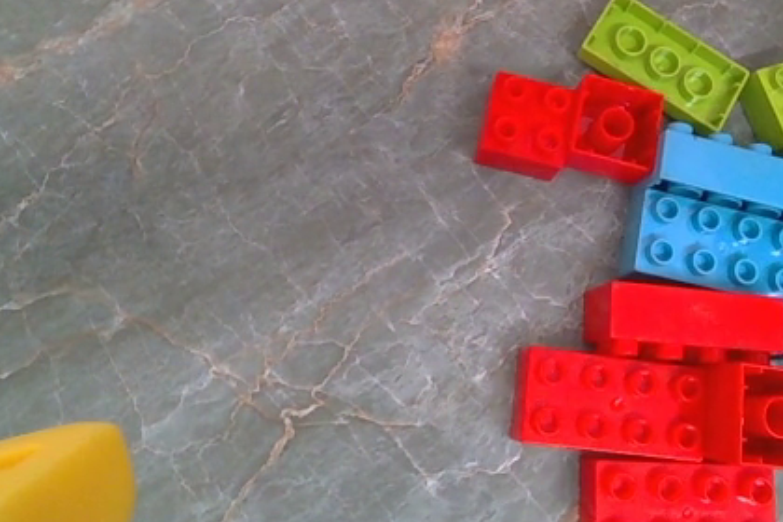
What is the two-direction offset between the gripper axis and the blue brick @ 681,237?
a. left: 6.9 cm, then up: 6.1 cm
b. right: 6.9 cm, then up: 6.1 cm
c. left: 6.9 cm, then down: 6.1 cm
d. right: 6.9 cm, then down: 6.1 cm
d. right: 6.9 cm, then down: 6.1 cm
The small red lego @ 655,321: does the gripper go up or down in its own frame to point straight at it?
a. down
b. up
a. down
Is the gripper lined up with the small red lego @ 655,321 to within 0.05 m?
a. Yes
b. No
b. No
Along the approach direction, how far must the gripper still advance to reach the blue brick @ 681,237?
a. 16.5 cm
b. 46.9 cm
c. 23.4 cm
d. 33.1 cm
a. 16.5 cm
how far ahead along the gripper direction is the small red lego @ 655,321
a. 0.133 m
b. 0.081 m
a. 0.133 m
